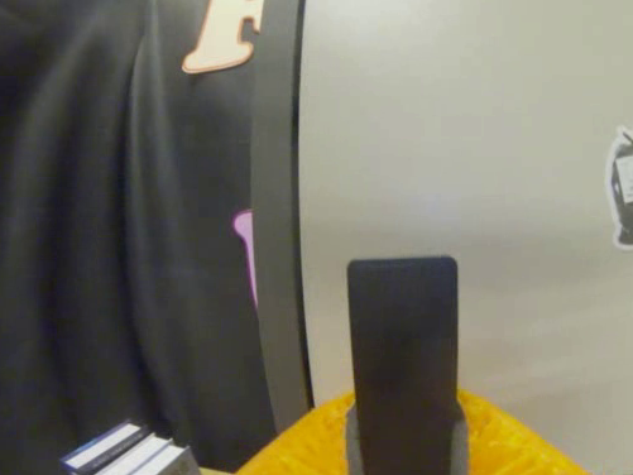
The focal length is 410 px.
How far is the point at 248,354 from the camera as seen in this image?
2.006ft

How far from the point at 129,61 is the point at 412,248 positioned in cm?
79.5

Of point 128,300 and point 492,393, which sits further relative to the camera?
point 128,300

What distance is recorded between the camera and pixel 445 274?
10.1 cm

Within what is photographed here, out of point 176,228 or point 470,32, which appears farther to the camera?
point 176,228

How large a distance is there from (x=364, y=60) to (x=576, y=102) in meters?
0.075

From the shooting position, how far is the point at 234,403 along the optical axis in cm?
62.1

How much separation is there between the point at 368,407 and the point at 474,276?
59mm

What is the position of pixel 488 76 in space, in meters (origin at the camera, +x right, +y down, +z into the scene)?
(0.055, -0.062, 0.119)

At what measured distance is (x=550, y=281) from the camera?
0.121 m

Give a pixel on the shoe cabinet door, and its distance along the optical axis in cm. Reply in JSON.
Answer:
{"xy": [552, 132], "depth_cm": 11.6}

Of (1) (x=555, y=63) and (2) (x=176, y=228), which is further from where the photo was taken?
(2) (x=176, y=228)

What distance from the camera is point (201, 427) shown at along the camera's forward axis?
2.110ft

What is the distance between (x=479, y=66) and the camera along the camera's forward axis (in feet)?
0.391

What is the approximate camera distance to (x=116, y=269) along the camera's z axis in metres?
0.658

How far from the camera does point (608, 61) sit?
108 millimetres

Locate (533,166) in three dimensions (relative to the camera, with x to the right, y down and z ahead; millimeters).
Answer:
(69, -27, 119)

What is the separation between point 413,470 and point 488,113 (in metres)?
0.129
